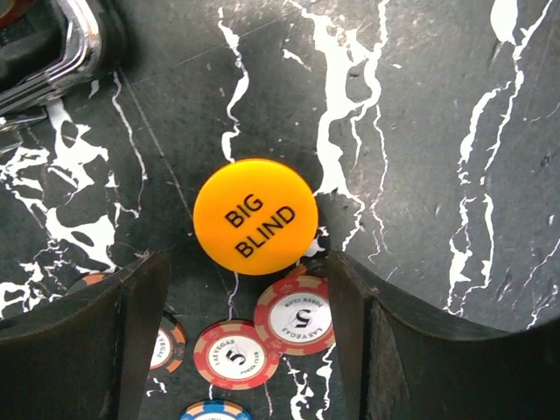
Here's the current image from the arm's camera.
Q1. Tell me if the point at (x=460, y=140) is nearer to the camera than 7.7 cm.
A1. no

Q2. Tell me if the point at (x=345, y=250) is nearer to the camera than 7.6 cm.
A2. no

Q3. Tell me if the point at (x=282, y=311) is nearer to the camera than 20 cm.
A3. yes

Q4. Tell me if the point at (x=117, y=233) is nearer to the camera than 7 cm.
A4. no

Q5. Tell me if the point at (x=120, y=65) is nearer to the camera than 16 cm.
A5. yes

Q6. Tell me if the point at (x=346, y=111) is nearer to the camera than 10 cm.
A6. no

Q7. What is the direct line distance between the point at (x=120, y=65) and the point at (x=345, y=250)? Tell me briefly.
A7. 11.1 cm

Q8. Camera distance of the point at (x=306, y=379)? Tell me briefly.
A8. Roughly 18.5 cm.

